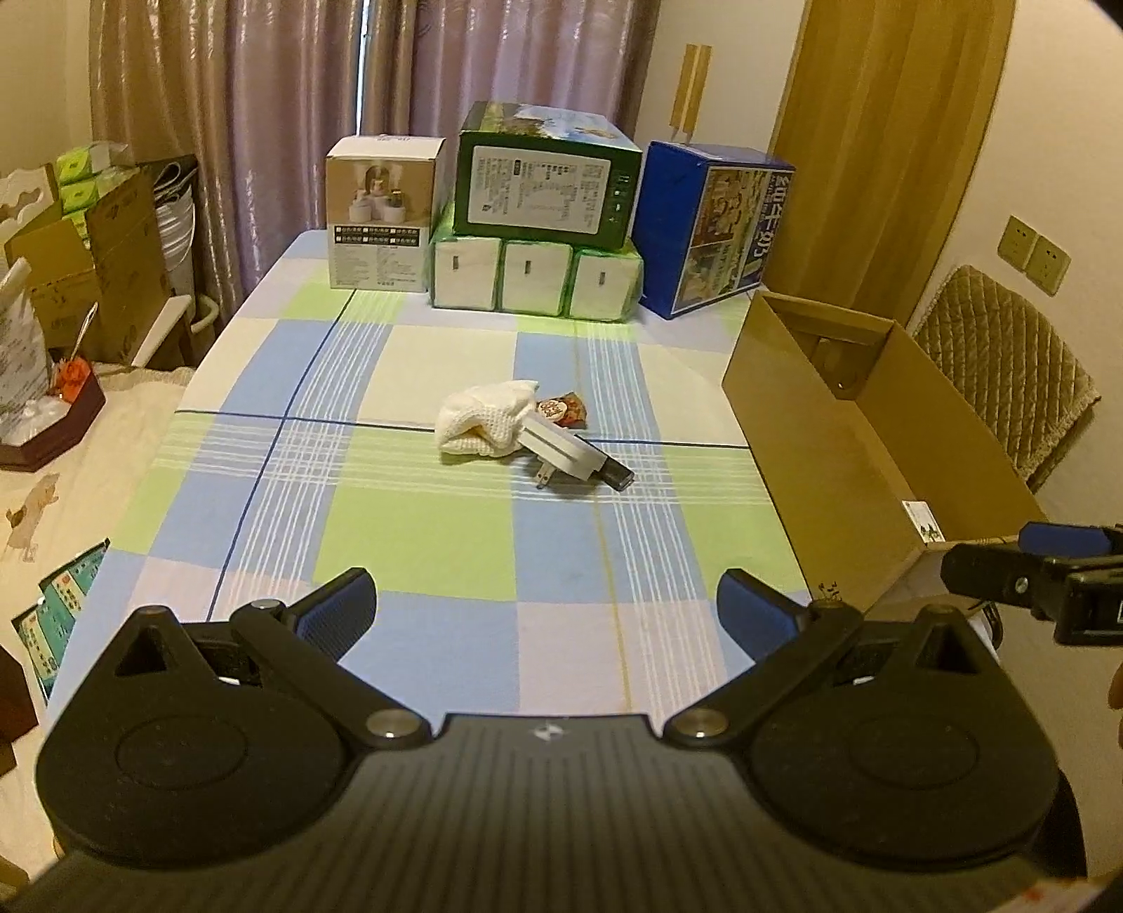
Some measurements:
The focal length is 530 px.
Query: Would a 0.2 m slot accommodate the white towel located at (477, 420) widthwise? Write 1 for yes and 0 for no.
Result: 1
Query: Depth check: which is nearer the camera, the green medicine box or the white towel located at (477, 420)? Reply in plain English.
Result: That would be the white towel.
